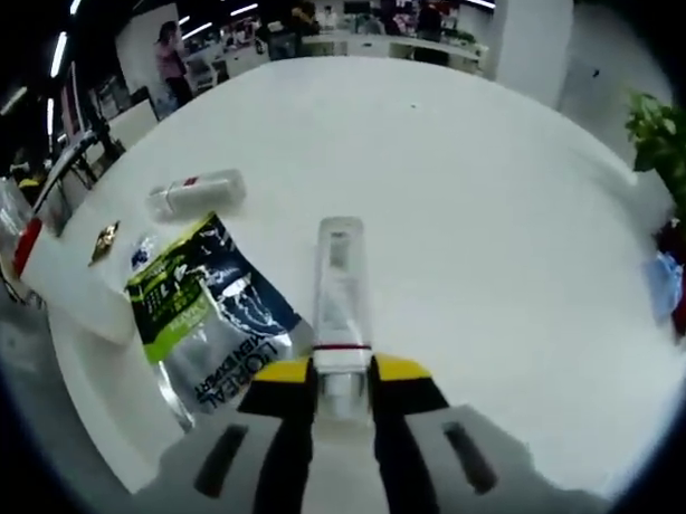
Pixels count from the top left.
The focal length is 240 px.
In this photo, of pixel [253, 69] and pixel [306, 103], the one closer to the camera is pixel [306, 103].
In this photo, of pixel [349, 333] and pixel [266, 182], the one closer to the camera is pixel [349, 333].
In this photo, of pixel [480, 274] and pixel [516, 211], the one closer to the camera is pixel [480, 274].
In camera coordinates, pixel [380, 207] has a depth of 18.6 cm.
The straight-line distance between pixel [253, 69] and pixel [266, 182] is 87.8 cm.
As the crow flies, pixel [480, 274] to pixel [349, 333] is 10.6 cm.
